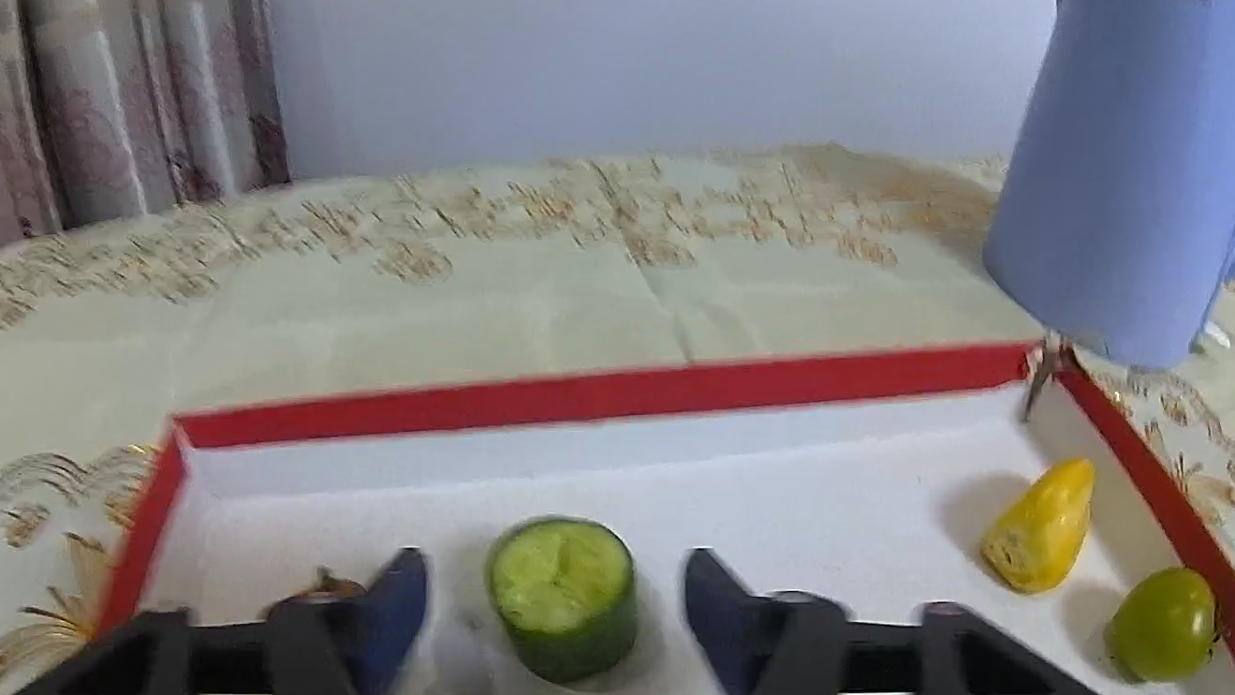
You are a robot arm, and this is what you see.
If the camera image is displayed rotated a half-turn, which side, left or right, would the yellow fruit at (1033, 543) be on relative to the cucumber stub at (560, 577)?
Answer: Left.
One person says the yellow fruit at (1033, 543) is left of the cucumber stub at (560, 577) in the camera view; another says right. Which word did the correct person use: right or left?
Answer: Right.
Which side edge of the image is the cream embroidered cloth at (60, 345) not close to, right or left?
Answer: Right.
